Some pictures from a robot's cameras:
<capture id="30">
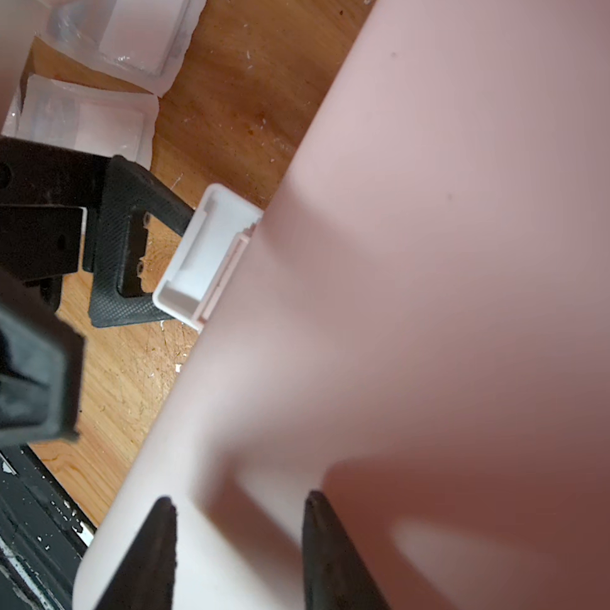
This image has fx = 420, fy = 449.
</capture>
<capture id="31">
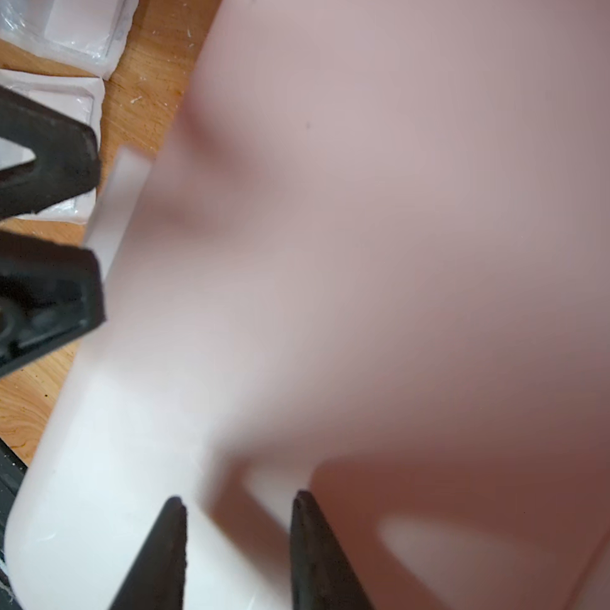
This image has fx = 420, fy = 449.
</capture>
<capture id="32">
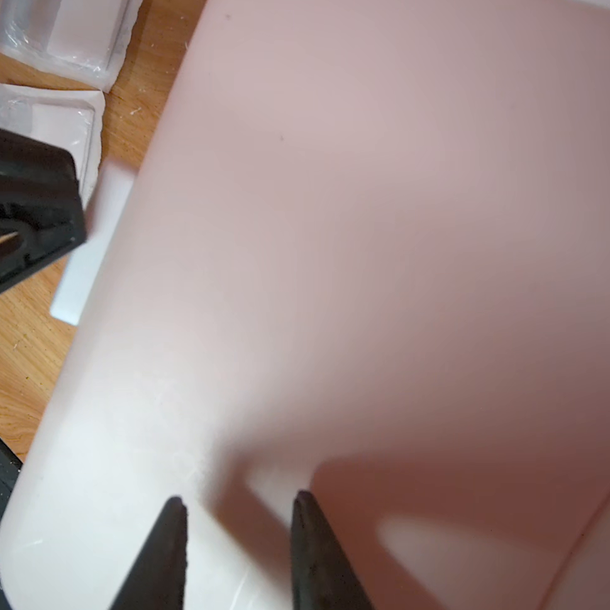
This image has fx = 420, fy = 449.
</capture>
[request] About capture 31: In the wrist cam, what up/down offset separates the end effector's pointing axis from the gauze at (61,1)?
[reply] In the eye-in-hand camera, the up/down gap between the gripper's aim and the gauze at (61,1) is 11.8 cm up.
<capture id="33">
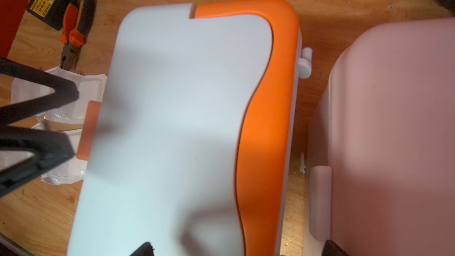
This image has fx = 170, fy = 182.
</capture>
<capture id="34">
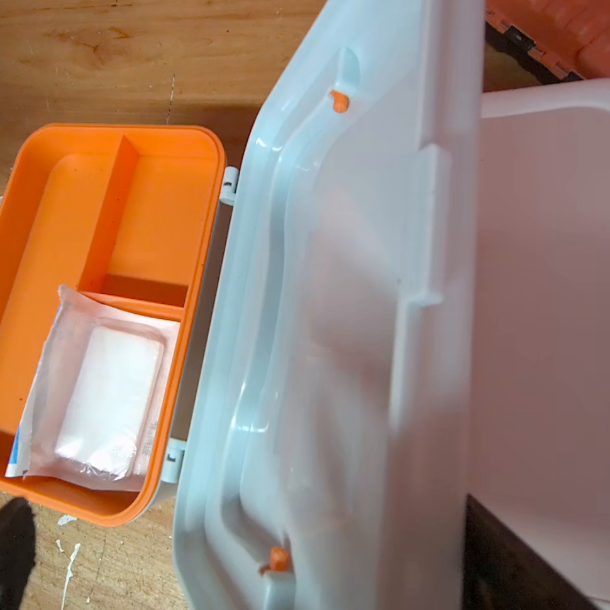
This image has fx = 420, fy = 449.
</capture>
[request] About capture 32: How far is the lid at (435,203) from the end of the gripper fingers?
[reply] The distance separating the lid at (435,203) from the fingertips is 7.7 cm.
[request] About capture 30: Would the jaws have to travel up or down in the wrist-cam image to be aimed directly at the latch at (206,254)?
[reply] Aiming the end effector at the latch at (206,254) requires, in the camera image, a move up.
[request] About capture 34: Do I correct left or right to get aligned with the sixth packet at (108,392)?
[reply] With respect to the fingers, the sixth packet at (108,392) is located on the left.
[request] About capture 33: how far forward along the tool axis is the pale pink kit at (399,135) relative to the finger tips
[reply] The fingertips would come level with the pale pink kit at (399,135) after a forward move of 2.6 cm.
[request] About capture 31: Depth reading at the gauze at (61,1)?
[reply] The gauze at (61,1) has a depth from the camera of 29.8 cm.
